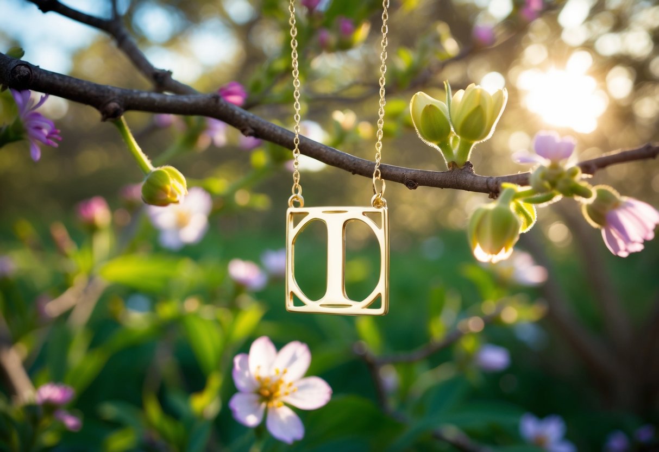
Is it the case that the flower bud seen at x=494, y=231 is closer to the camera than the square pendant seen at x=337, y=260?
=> yes
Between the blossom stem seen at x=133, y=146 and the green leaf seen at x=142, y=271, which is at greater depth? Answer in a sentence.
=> I'd go with the green leaf.
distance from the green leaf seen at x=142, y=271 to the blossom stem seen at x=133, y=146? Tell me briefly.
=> Somewhere around 12.8 centimeters.
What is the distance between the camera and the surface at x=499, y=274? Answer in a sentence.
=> It's roughly 30.6 centimeters from the lens.
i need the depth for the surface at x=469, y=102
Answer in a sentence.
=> The surface at x=469, y=102 sits about 16.5 centimeters away.
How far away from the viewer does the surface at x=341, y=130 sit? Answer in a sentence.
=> It's roughly 23.5 centimeters from the lens.
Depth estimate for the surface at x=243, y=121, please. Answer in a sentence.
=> It's about 17.2 centimeters away.
